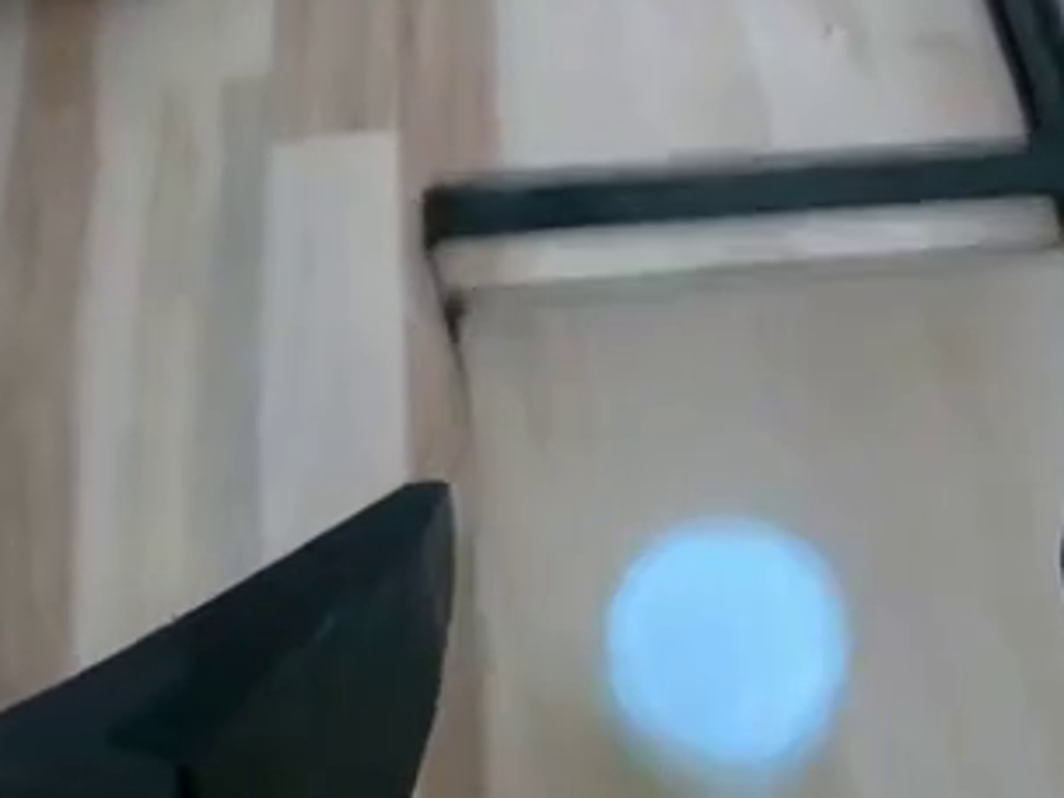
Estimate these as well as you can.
How far back from the lens is the white cap? I need it in cm.
Answer:
12.2 centimetres
Does a 4.6 centimetres opening suffice to grasp the white cap across its width?
Answer:
yep
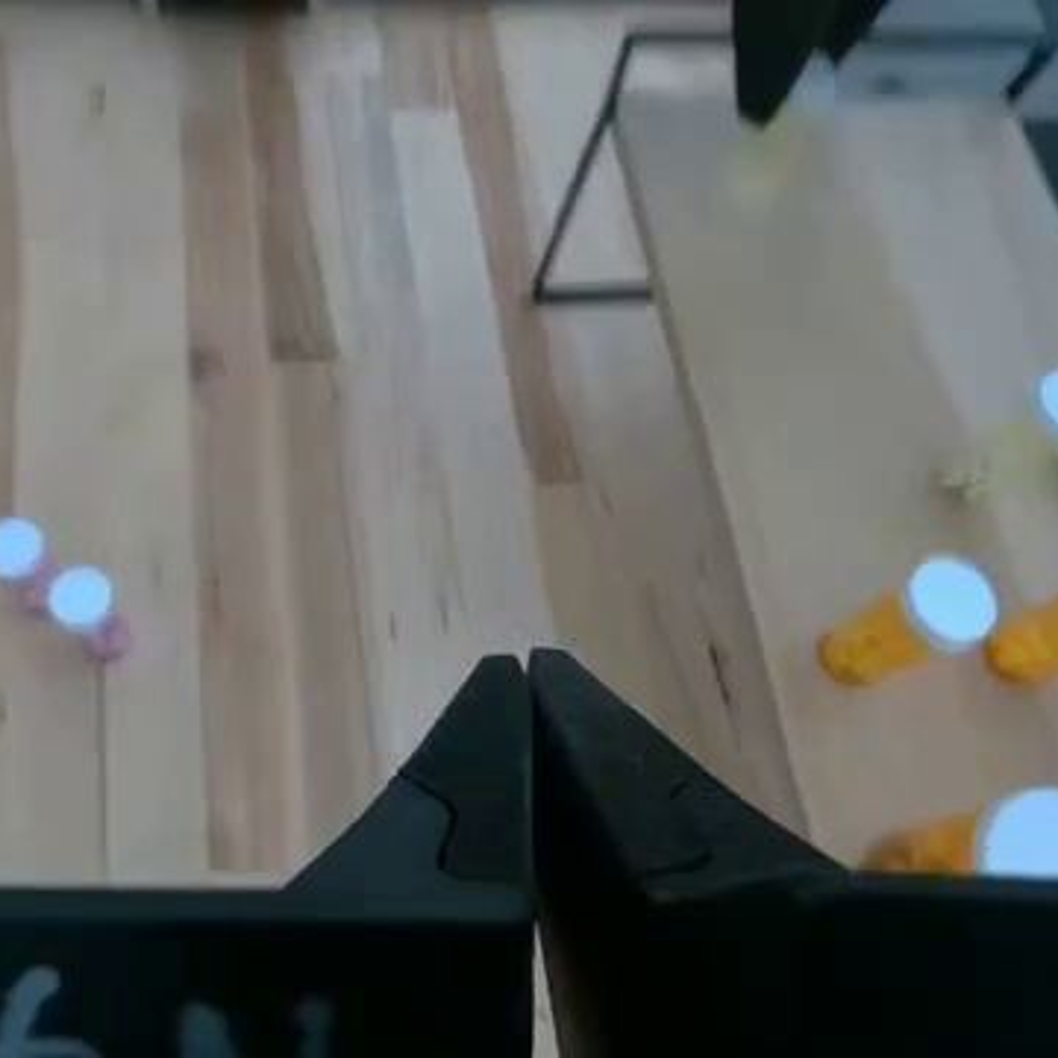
How far back from the lens is the white cap seen at (950,603)? I need it in cm.
Answer:
27.5 centimetres
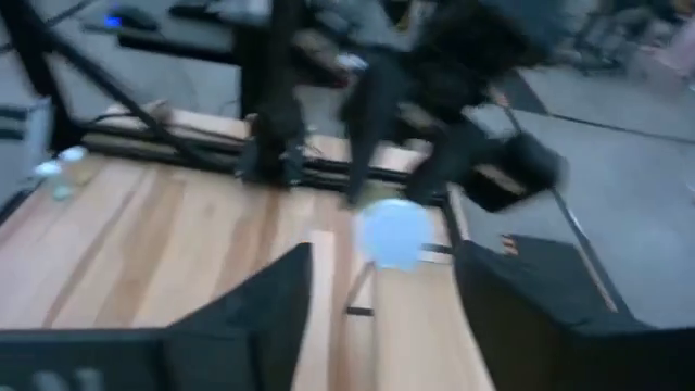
How far back from the lens is the white cap seen at (394,231)? I need it in cm.
Answer:
13.7 centimetres
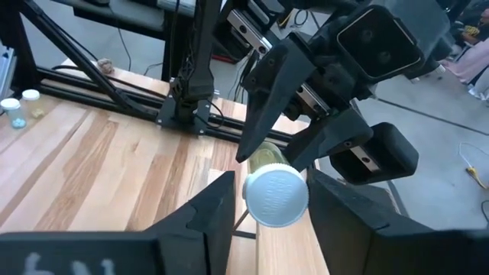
How far back from the lens is the white cap seen at (276,192)? I need it in cm.
Answer:
10.3 centimetres
